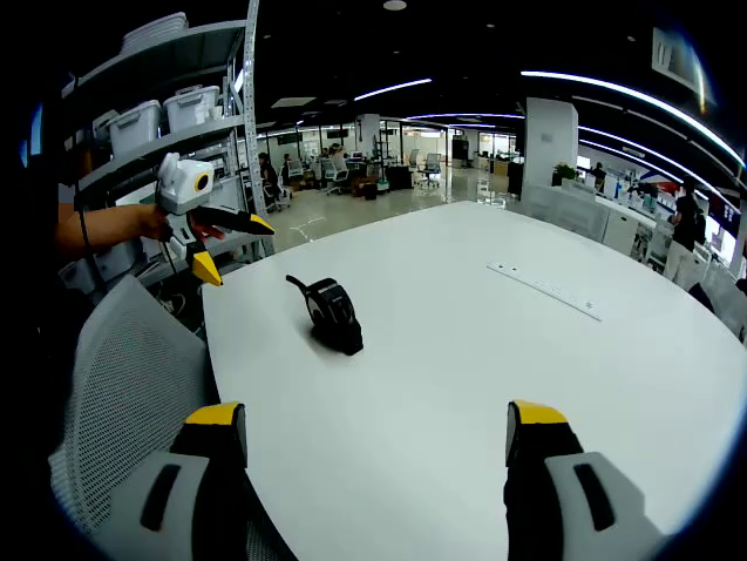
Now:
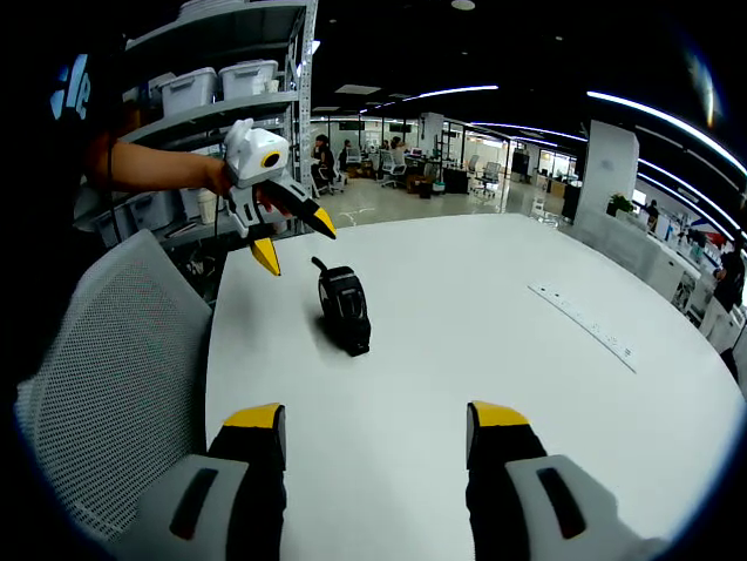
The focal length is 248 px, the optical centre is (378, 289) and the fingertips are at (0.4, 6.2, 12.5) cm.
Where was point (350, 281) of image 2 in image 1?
[336, 290]
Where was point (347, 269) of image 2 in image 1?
[331, 280]
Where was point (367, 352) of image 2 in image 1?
[361, 350]
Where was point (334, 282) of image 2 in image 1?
[323, 293]
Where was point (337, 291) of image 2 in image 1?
[327, 301]
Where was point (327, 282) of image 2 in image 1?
[317, 294]
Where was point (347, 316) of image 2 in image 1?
[341, 321]
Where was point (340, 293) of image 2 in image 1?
[331, 302]
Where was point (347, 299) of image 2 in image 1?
[338, 306]
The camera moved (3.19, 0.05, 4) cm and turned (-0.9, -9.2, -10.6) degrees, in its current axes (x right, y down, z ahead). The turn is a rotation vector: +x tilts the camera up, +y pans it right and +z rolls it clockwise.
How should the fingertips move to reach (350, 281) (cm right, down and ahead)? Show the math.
Same point in image 1: (336, 290)
Lens distortion: small
Without the rotation = (336, 290) rotated by (0.9, 9.2, 10.6) degrees = (377, 282)
Disparity in x = 377 - 350 = 27 px
Pixels from centre = 377 - 378 = -1 px
Depth = (focal length · move right - pixels from centre · move ahead) / disparity = (248 · 3.19 - (-1) · 4) / 27 = (791.12 - (-4)) / 27 = 795.12 / 27 = 29.4 cm
Right of the camera = (x - centre x) · depth / focal length = (350 - 378) · 29.4 / 248 = -3.3 cm
Down from the camera = (y - centre y) · depth / focal length = (281 - 289) · 29.4 / 248 = -0.9 cm
From the fingertips = (right, down, depth) - fingertips = (-3.3, -0.9, 29.4) - (0.4, 6.2, 12.5) = (-3.7, -7.1, 16.9) cm
Between the fingers? no
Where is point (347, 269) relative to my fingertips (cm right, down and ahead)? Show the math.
Same point in image 1: (331, 280)
Lens distortion: small
Without the rotation = (331, 280) rotated by (0.9, 9.2, 10.6) degrees = (374, 272)
Disparity in x = 374 - 347 = 27 px
Pixels from centre = 374 - 378 = -4 px
Depth = (focal length · move right - pixels from centre · move ahead) / disparity = (248 · 3.19 - (-4) · 4) / 27 = (791.12 - (-16)) / 27 = 807.12 / 27 = 29.9 cm
Right of the camera = (x - centre x) · depth / focal length = (347 - 378) · 29.9 / 248 = -3.7 cm
Down from the camera = (y - centre y) · depth / focal length = (269 - 289) · 29.9 / 248 = -2.4 cm
From the fingertips = (right, down, depth) - fingertips = (-3.7, -2.4, 29.9) - (0.4, 6.2, 12.5) = (-4.1, -8.6, 17.4) cm
Between the fingers? no
